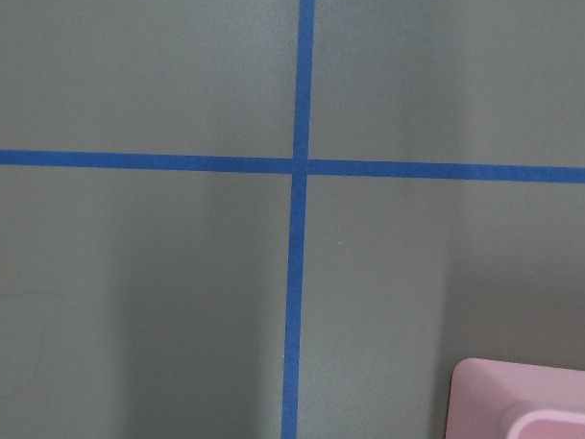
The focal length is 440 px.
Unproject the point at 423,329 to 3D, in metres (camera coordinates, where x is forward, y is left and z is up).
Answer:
(0.285, -0.084, -0.071)

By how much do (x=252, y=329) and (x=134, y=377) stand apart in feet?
0.276

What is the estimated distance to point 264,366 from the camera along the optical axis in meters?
0.290

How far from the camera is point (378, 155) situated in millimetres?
285

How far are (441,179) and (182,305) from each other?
18.7cm

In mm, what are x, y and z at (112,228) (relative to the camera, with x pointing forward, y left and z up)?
(294, 119, -6)

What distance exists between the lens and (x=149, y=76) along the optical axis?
0.955 feet

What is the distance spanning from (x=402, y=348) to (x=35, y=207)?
0.259 metres

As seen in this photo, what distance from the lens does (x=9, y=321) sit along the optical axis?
29.8 centimetres

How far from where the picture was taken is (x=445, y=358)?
0.285m

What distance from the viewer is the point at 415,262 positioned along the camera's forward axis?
285 mm

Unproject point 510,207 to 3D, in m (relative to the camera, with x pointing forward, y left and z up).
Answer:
(0.282, -0.139, 0.007)

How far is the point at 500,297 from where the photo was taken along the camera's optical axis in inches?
11.14

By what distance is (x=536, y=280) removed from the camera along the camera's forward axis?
0.282 metres

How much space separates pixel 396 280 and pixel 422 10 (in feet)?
0.571

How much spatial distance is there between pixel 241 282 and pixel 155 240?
63mm

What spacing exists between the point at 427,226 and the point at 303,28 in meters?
0.151

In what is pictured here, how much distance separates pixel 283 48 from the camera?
28.7cm
